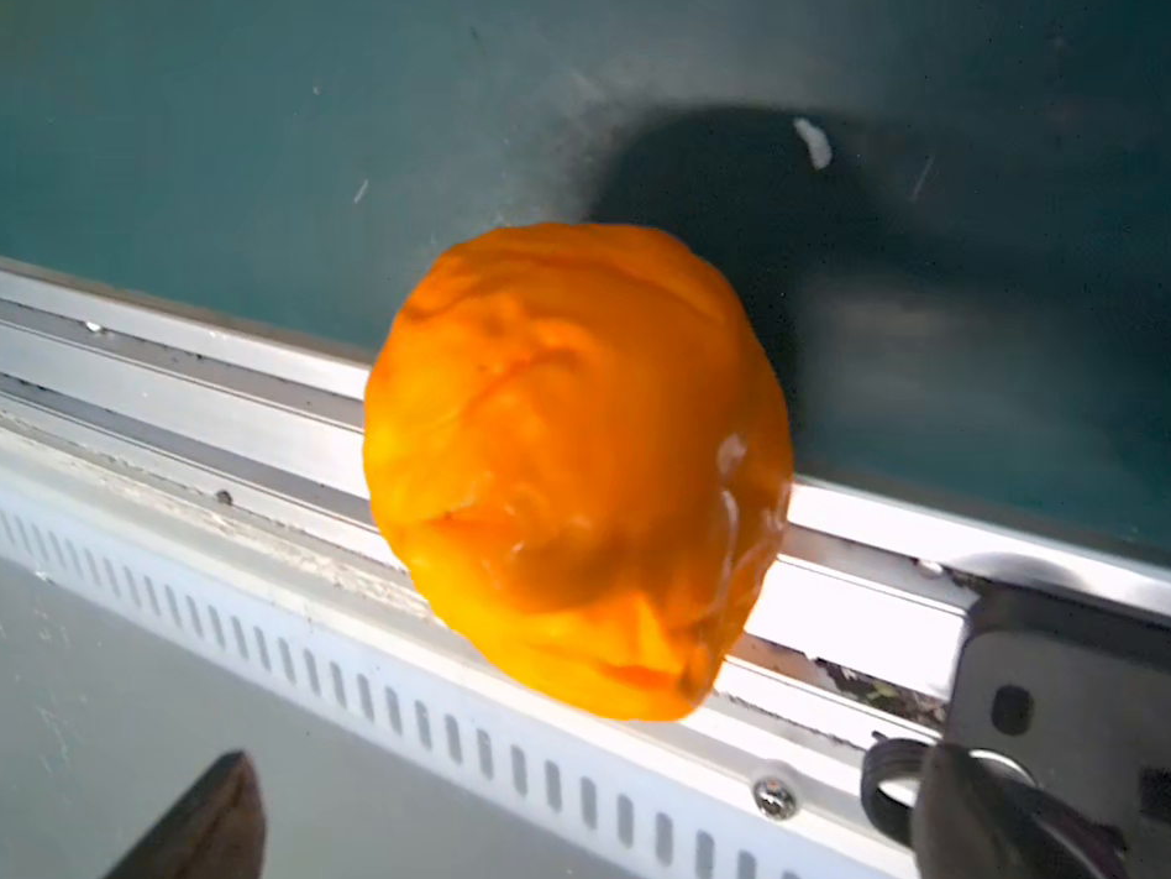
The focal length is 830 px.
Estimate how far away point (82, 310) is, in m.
0.261
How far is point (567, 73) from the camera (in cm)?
15.6
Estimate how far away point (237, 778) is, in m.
0.091
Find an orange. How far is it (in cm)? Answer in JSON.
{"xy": [573, 399], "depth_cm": 11.2}
